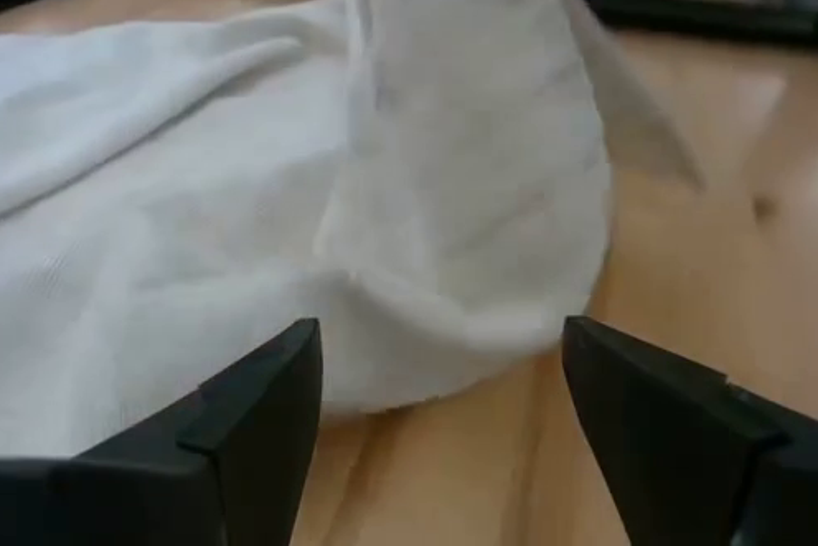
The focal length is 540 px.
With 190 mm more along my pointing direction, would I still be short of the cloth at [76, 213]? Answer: no
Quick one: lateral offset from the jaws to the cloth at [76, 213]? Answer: left 159 mm
